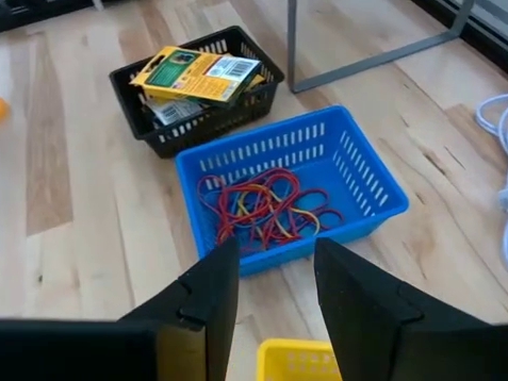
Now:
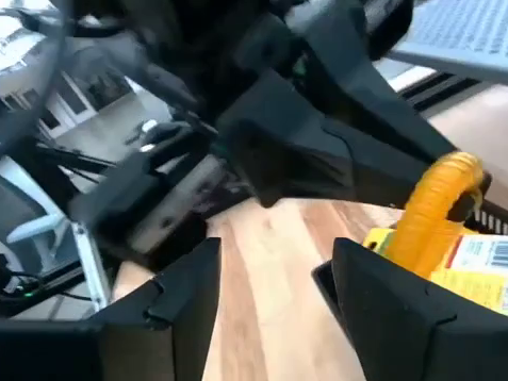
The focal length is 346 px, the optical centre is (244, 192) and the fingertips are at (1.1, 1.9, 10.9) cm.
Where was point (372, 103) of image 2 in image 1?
out of view
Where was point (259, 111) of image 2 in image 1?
out of view
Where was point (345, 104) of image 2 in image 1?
out of view
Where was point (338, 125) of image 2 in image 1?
out of view
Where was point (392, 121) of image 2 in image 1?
out of view
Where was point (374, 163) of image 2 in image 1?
out of view
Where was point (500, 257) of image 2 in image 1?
[236, 70]
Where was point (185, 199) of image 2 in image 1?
out of view
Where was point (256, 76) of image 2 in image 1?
out of view
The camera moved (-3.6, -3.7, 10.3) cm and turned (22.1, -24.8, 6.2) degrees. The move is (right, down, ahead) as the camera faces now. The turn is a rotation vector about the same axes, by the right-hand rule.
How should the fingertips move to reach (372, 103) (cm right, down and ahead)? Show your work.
Match in image 1: out of view, so can't triangulate
Depth by eye: about 11.6 cm
Right of the camera = (x - centre x) * depth / focal length = (372 - 244) * 11.6 / 346 = 4.3 cm
Down from the camera = (y - centre y) * depth / focal length = (103 - 192) * 11.6 / 346 = -3.0 cm
Offset = (right, down, depth) - fingertips = (4.3, -3.0, 11.6) - (1.1, 1.9, 10.9) = (3.2, -4.9, 0.7) cm
Would closing now pinch that exact spot? no
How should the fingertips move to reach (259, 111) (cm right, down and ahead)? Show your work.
Match in image 1: out of view, so can't triangulate
Depth by eye: about 11.3 cm
Right of the camera = (x - centre x) * depth / focal length = (259 - 244) * 11.3 / 346 = 0.5 cm
Down from the camera = (y - centre y) * depth / focal length = (111 - 192) * 11.3 / 346 = -2.6 cm
Offset = (right, down, depth) - fingertips = (0.5, -2.6, 11.3) - (1.1, 1.9, 10.9) = (-0.6, -4.5, 0.4) cm
Would closing now pinch that exact spot? no
